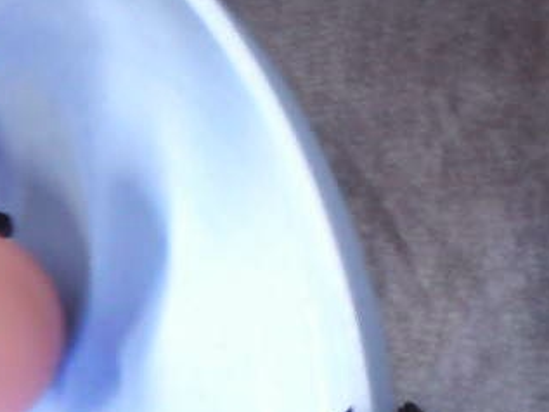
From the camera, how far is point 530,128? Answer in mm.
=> 180 millimetres
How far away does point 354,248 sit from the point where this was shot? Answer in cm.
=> 9.6 centimetres
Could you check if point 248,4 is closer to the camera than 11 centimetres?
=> no
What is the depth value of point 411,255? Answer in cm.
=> 20.3 centimetres
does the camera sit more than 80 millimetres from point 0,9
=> yes
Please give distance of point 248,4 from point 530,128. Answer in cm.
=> 11.1 centimetres
